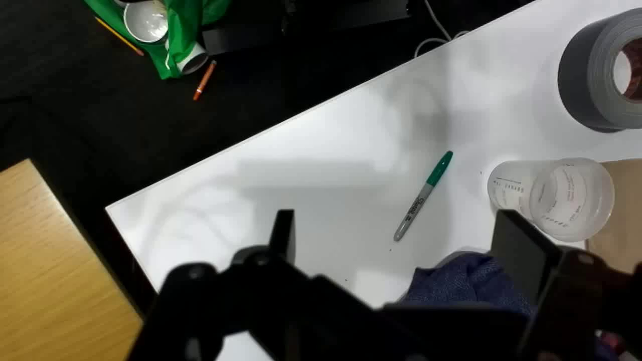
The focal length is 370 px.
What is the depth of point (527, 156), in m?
0.495
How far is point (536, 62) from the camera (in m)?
0.479
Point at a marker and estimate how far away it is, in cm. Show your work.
Pixel: (422, 198)
Endpoints: (394, 240), (451, 151)
Span in the image = √((451 - 394)² + (240 - 151)²) = 106 px
Actual span ≈ 13.5 cm
Depth = focal length · actual span / span in the image = 370 · 13.5 / 106 = 47.1 cm
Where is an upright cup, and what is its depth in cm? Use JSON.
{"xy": [550, 198], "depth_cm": 45.8}
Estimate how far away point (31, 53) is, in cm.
106.3
